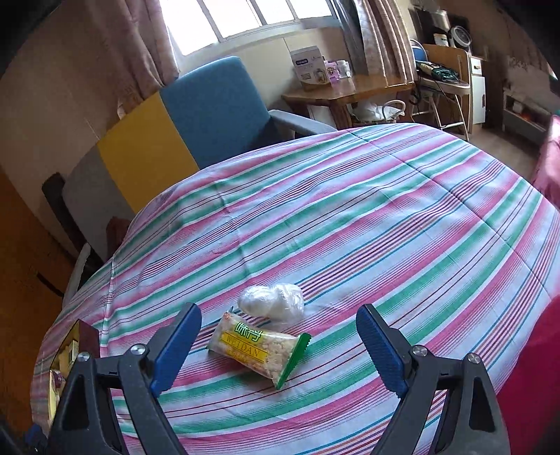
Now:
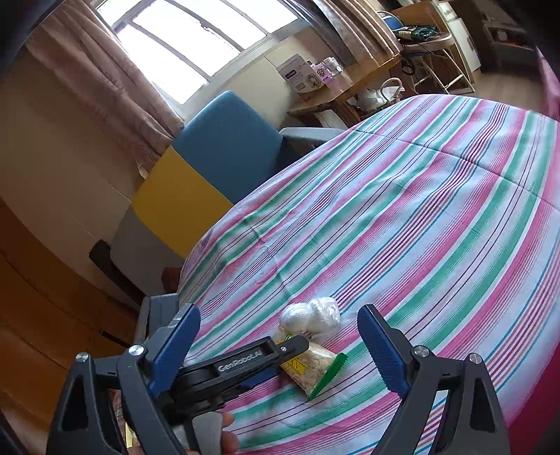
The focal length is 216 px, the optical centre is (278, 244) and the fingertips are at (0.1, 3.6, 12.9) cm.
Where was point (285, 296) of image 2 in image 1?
[244, 273]
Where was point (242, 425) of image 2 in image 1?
[178, 408]
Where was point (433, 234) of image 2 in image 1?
[410, 249]
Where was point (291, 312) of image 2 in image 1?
[254, 294]
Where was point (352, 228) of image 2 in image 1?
[329, 222]
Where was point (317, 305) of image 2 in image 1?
[284, 291]
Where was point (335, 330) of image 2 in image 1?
[297, 320]
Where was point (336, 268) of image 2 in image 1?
[306, 257]
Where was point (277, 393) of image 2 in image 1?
[222, 378]
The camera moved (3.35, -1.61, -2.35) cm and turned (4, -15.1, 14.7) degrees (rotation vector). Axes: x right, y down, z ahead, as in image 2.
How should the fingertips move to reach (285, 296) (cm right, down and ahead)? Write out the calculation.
Same point in image 1: (244, 273)
Lens distortion: small
Without the rotation = (244, 273) rotated by (-4, 15.1, -14.7) degrees = (311, 289)
Parallax in x = 311 − 285 = 26 px
Pixels from centre = 311 − 278 = 33 px
Depth = (focal length × move right − pixels from centre × move ahead) / parallax = (216 × 3.35 − 33 × (-2.35)) / 26 = (723.6 − (-77.55)) / 26 = 801.15 / 26 = 30.8 cm
Right of the camera ≈ 1.0 cm
Down from the camera ≈ 7.6 cm
From the fingertips = (right, down, depth) − fingertips = (1.0, 7.6, 30.8) − (0.1, 3.6, 12.9) = (0.9, 4.0, 17.9) cm
Is that point where the fingertips would close? no
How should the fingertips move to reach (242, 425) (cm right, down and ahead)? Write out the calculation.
Same point in image 1: (178, 408)
Lens distortion: too large to triangulate
Estimated depth ≈ 20.8 cm
Right of the camera ≈ -4.8 cm
Down from the camera ≈ 24.1 cm
From the fingertips = (right, down, depth) − fingertips = (-4.8, 24.1, 20.8) − (0.1, 3.6, 12.9) = (-4.9, 20.5, 7.9) cm
Is that point where the fingertips would close? no
